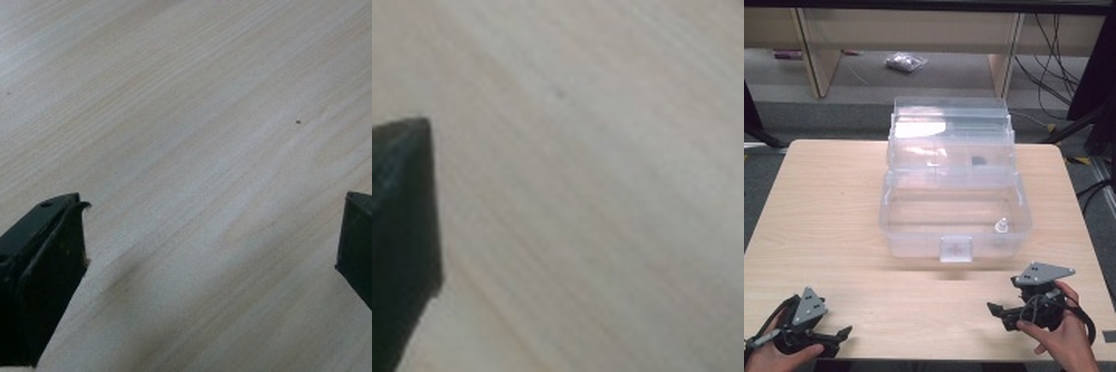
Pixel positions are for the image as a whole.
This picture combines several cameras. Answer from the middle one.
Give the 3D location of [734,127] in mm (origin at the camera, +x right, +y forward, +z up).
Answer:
(38, 167, 13)

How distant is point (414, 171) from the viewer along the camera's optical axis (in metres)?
0.094

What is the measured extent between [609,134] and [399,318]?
8.9 cm

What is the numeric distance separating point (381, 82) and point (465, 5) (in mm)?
27

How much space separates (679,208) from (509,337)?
4.1 cm

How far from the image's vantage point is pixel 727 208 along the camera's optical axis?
160 millimetres

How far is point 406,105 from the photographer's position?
18.1 centimetres

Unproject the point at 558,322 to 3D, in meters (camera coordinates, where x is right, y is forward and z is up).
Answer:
(0.001, 0.157, -0.026)

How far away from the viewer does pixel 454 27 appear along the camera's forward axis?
188 mm

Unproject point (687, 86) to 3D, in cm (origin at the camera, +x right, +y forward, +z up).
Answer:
(2.8, 17.2, 2.2)

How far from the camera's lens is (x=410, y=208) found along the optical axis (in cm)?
9.3

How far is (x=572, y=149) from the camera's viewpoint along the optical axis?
0.560 ft

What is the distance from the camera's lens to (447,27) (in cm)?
18.8

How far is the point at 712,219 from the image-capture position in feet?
0.525

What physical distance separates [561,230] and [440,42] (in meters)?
0.055

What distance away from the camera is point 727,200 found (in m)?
0.161
